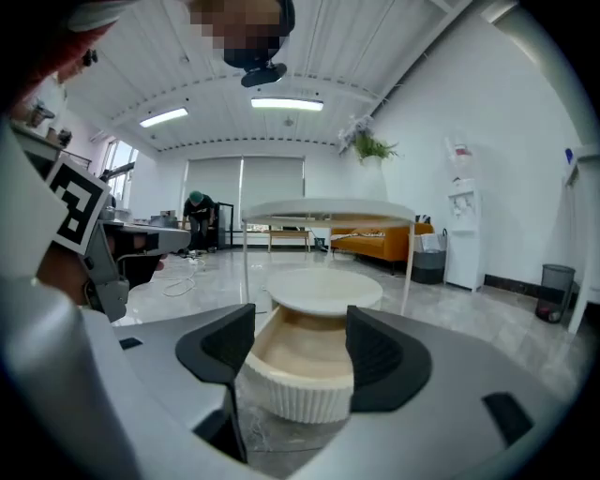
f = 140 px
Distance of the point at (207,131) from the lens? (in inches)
102.4 in.
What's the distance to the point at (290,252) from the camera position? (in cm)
277.4 cm.
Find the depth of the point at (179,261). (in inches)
61.0 in.
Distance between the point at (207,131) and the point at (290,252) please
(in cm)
356.5 cm.
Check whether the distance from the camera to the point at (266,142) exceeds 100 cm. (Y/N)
Y.
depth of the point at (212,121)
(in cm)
228.0 cm.
